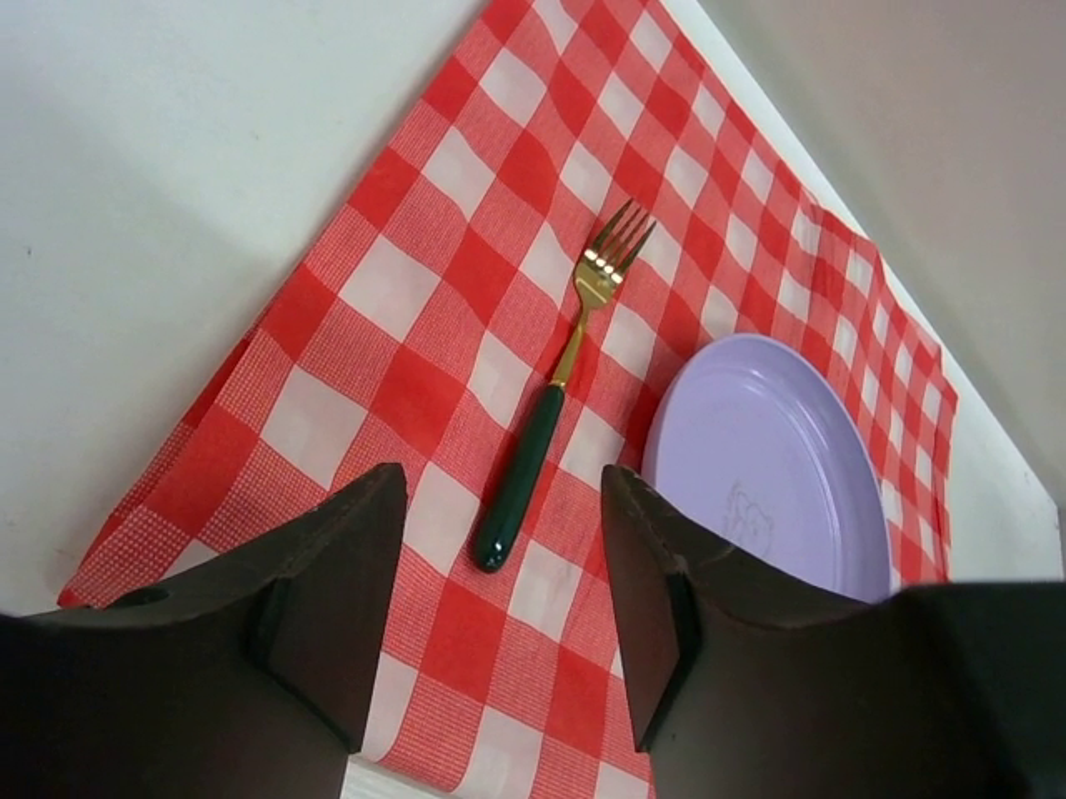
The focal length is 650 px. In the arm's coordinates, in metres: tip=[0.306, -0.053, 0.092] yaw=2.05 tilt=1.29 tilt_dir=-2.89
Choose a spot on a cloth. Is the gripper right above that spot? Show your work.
Cloth: at (405, 348)
Where the gripper would land: (354, 523)
Offset right in the picture ≈ 0.012 m
Offset up in the picture ≈ 0.064 m
Picture right, in the arm's axes = (cos(yaw), sin(yaw)) = (cos(2.05), sin(2.05)) = (-0.461, 0.887)
Picture up, in the arm's axes = (-sin(yaw), cos(yaw)) = (-0.887, -0.461)
Move = offset right * picture right + offset up * picture up = 0.012 * (-0.461, 0.887) + 0.064 * (-0.887, -0.461) = (-0.062, -0.019) m
New position = tip + move = (0.306, -0.053) + (-0.062, -0.019) = (0.244, -0.072) m
Length of the move = sqrt((-0.062)^2 + (-0.019)^2) = 0.065 m
Lined up (within 0.02 m)? 0.065 >= 0.02, so no
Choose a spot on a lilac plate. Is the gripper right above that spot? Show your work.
Lilac plate: at (757, 453)
Where the gripper would land: (354, 523)
Offset right in the picture ≈ 0.229 m
Offset up in the picture ≈ 0.059 m
Picture right, in the arm's axes = (cos(yaw), sin(yaw)) = (cos(2.05), sin(2.05)) = (-0.461, 0.887)
Picture up, in the arm's axes = (-sin(yaw), cos(yaw)) = (-0.887, -0.461)
Move = offset right * picture right + offset up * picture up = 0.229 * (-0.461, 0.887) + 0.059 * (-0.887, -0.461) = (-0.158, 0.176) m
New position = tip + move = (0.306, -0.053) + (-0.158, 0.176) = (0.148, 0.123) m
Length of the move = sqrt((-0.158)^2 + 0.176^2) = 0.237 m
Lined up (within 0.02 m)? 0.237 >= 0.02, so no
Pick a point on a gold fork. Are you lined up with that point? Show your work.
Gold fork: at (602, 267)
Where the gripper would land: (354, 523)
Offset right in the picture ≈ 0.111 m
Offset up in the picture ≈ 0.133 m
Picture right, in the arm's axes = (cos(yaw), sin(yaw)) = (cos(2.05), sin(2.05)) = (-0.461, 0.887)
Picture up, in the arm's axes = (-sin(yaw), cos(yaw)) = (-0.887, -0.461)
Move = offset right * picture right + offset up * picture up = 0.111 * (-0.461, 0.887) + 0.133 * (-0.887, -0.461) = (-0.169, 0.037) m
New position = tip + move = (0.306, -0.053) + (-0.169, 0.037) = (0.137, -0.016) m
Length of the move = sqrt((-0.169)^2 + 0.037^2) = 0.173 m
Lined up (within 0.02 m)? 0.173 >= 0.02, so no
